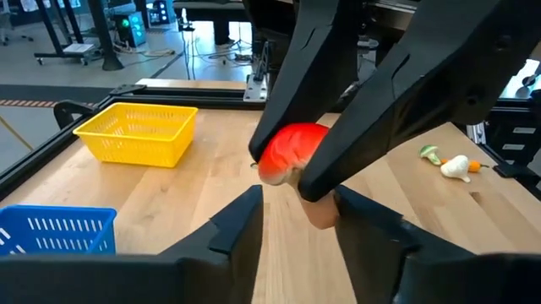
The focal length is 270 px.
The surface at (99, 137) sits 39 cm from the camera.
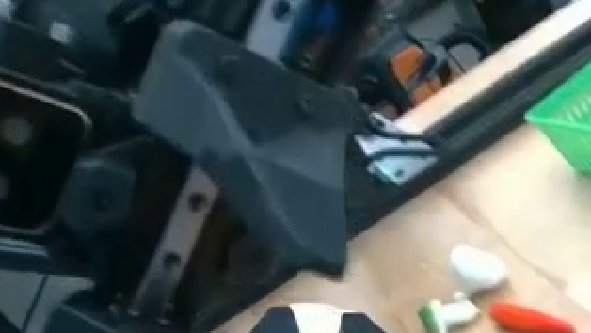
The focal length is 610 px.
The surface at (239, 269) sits 20 cm from the camera.
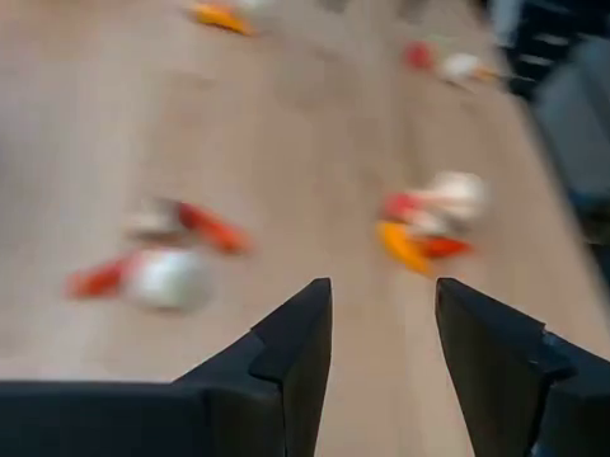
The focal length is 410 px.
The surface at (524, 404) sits 6 cm from the camera.
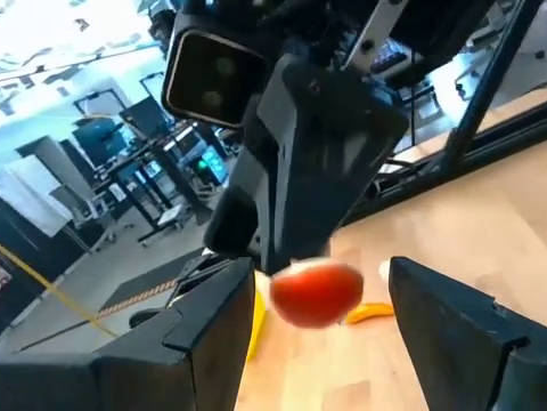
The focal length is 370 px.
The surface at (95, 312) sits 354 cm from the camera.
